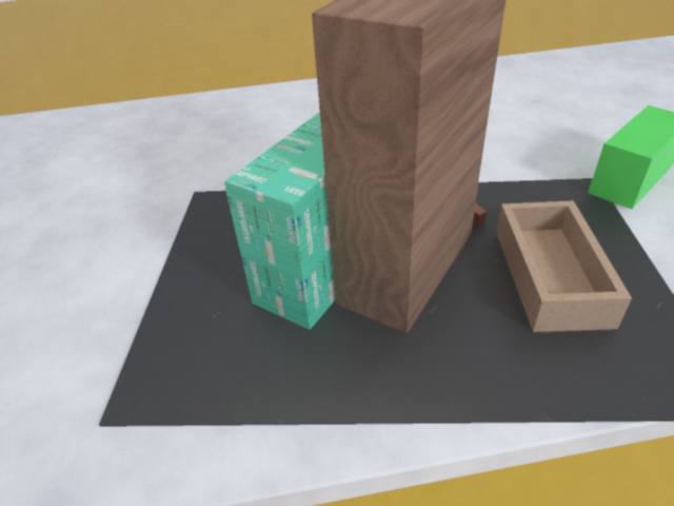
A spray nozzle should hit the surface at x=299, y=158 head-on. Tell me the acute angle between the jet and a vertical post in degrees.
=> 0
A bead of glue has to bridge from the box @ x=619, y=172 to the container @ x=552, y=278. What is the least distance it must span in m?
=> 0.074
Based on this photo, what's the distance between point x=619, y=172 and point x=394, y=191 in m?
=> 0.308
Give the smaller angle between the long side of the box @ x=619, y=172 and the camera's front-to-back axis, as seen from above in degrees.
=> 48
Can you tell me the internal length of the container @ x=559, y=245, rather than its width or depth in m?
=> 0.113
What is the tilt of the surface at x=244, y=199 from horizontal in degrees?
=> 90
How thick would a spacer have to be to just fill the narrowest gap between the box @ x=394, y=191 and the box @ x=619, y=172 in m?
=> 0.151
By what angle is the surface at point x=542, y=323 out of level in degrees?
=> 90
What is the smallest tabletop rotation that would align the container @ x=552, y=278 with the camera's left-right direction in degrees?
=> 90
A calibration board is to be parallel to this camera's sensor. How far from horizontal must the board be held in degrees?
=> 49
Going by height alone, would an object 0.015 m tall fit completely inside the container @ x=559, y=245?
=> Yep.
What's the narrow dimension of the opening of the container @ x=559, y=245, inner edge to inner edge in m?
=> 0.052
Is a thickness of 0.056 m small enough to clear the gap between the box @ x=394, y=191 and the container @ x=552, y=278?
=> Nope.
